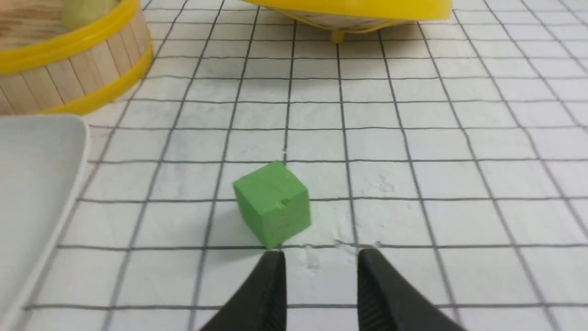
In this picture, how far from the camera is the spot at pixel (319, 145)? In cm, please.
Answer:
34.3 cm.
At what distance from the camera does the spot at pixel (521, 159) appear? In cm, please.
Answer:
32.0 cm.
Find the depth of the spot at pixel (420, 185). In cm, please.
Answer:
30.4 cm.
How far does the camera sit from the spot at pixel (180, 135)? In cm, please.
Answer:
35.8 cm.
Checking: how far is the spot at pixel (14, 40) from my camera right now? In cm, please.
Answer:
41.6 cm.
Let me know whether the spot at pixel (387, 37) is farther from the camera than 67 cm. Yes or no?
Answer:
No.
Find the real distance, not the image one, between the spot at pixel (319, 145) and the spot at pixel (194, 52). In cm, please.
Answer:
20.9 cm.
